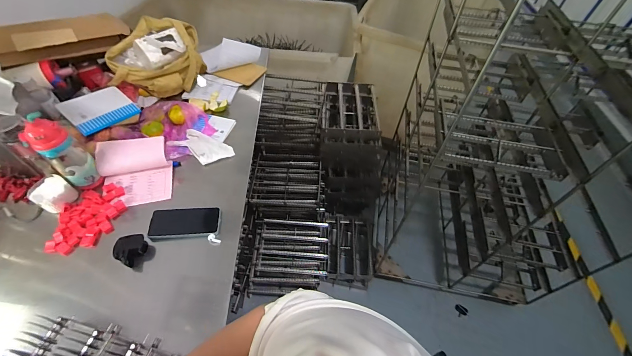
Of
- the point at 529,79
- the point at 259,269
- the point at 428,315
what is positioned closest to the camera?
the point at 529,79

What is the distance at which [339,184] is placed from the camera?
4.618 feet

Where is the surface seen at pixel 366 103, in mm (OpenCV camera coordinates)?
(253, -370, 1408)

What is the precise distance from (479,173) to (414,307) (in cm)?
72.5

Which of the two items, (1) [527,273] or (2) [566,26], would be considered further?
(1) [527,273]

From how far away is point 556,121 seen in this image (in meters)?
0.82

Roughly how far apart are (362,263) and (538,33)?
45.95 inches

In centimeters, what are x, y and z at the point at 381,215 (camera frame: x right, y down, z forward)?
(34.6, 19.7, 149.9)

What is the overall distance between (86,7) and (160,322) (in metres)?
1.34

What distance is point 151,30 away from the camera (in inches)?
36.92

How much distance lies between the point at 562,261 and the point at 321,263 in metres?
0.96

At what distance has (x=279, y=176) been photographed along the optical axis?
1386mm

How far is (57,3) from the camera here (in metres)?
1.10

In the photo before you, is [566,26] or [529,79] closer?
[566,26]

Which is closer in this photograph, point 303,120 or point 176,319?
point 176,319

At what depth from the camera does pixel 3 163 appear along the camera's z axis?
2.532ft

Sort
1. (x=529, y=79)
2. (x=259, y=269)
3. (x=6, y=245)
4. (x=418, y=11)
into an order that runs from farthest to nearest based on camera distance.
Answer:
(x=418, y=11) → (x=259, y=269) → (x=529, y=79) → (x=6, y=245)

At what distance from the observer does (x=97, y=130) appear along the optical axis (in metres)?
0.81

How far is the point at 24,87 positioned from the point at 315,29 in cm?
148.1

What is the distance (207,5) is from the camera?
172.4cm

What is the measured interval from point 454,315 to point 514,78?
110.5 centimetres

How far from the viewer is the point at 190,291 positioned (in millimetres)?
932

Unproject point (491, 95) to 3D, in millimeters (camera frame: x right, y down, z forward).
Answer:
(727, -341, 1168)
